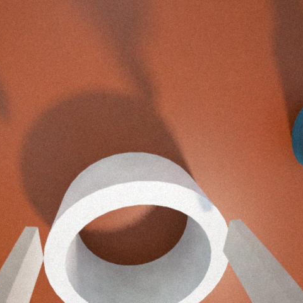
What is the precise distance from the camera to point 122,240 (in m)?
0.168

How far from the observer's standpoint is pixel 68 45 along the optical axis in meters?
0.131

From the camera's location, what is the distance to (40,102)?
137 mm

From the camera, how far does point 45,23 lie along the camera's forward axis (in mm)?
125

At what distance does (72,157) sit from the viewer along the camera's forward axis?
5.83 inches

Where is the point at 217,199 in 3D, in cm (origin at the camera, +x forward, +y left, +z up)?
(17.1, -4.7, -3.3)

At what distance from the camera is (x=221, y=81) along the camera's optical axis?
5.94 inches

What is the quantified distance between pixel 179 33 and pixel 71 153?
0.320ft

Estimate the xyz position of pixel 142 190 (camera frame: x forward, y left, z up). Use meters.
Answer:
(0.108, 0.004, -0.017)

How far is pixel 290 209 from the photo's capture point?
18.6 cm

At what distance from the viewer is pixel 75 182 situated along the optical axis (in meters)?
0.138

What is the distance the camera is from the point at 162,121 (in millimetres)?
151

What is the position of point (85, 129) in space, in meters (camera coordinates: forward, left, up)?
(0.145, 0.039, 0.013)

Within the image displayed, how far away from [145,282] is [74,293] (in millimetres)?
55
